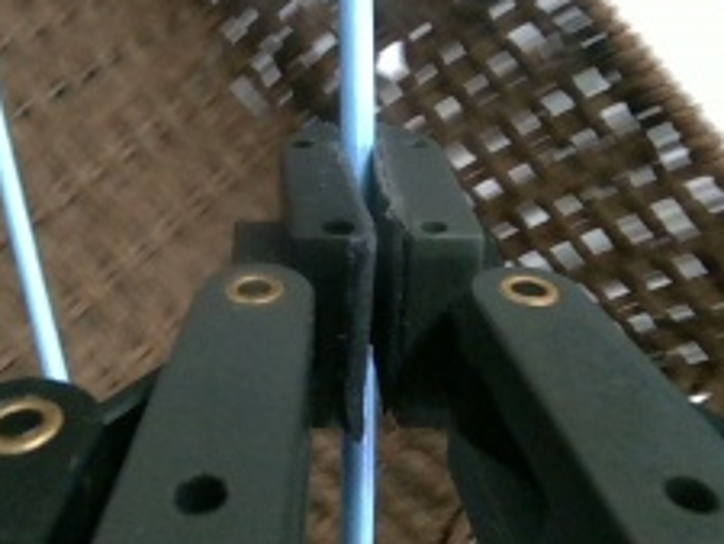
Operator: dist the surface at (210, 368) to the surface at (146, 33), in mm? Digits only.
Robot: 190
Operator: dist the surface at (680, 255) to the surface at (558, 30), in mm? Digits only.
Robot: 67
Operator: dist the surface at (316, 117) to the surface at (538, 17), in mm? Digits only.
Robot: 84
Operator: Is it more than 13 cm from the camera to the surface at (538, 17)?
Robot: yep
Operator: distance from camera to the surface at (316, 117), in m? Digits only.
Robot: 0.234
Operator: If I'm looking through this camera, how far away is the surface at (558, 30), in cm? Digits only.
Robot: 17.3
